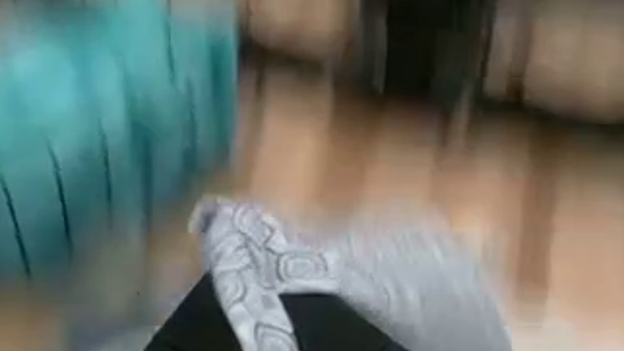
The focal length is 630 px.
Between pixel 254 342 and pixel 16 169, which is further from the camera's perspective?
pixel 16 169

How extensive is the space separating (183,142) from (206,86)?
49 millimetres

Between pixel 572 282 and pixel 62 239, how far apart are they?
31.7 cm

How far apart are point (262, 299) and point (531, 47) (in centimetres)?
55.9

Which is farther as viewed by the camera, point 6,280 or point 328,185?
point 328,185

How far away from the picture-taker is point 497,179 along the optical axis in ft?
1.592

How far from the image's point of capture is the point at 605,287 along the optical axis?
0.422m

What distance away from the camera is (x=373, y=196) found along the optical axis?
461 mm

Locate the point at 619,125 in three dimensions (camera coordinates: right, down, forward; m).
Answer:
(0.230, -0.038, 0.521)

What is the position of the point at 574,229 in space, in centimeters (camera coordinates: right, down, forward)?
(17.3, 3.7, 45.5)

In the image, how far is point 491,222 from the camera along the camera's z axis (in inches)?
17.89

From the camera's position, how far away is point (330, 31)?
585 millimetres

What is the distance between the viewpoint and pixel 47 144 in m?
0.338

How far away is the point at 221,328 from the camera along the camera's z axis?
0.254 feet

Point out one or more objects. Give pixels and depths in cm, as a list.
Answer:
- pale patterned cloth [256,286]: 9.4 cm

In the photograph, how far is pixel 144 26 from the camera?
424 mm

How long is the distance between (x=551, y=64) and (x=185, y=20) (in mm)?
322

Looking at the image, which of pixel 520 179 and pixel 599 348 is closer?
pixel 599 348
